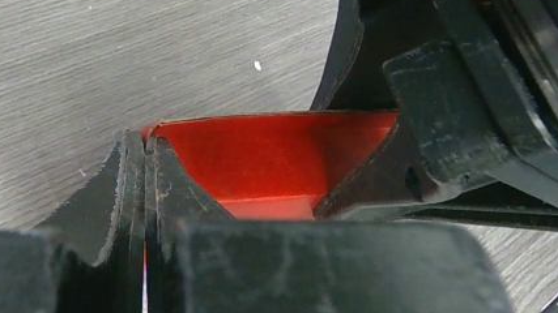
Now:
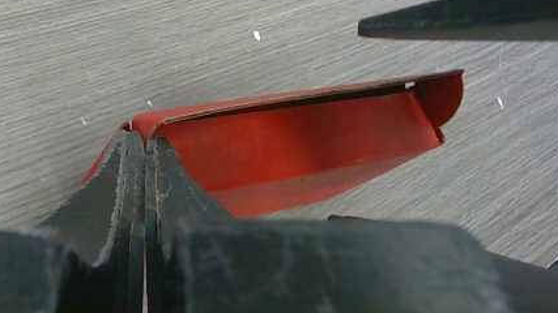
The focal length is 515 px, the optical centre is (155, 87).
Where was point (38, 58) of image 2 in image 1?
[33, 109]
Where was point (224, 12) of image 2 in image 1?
[222, 43]
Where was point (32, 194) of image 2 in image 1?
hidden
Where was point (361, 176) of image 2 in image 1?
hidden
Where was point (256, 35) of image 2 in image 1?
[257, 66]
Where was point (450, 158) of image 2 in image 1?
hidden
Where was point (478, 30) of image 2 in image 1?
moved
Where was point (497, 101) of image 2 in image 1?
hidden
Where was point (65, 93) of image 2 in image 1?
[63, 144]
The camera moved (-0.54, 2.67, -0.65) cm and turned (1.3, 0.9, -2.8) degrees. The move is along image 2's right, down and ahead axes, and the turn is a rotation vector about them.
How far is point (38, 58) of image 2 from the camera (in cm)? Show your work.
In image 1: (33, 109)
Lens distortion: small
Without the rotation = (33, 109) rotated by (-1.3, -0.9, 2.8) degrees = (23, 115)
Disparity in y = 115 - 58 = 57 px
Pixels from centre = 115 - 87 = 28 px
Depth = (focal length * move down - pixels from centre * move ahead) / disparity = (515 * 2.67 - 28 * (-0.65)) / 57 = (1375.05 - (-18.2)) / 57 = 1393.25 / 57 = 24.4 cm
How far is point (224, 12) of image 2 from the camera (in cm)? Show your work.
In image 1: (222, 43)
Lens distortion: small
Without the rotation = (222, 43) rotated by (-1.3, -0.9, 2.8) degrees = (215, 58)
Disparity in y = 58 - 12 = 46 px
Pixels from centre = 58 - 87 = -29 px
Depth = (focal length * move down - pixels from centre * move ahead) / disparity = (515 * 2.67 - (-29) * (-0.65)) / 46 = (1375.05 - 18.85) / 46 = 1356.2 / 46 = 29.5 cm
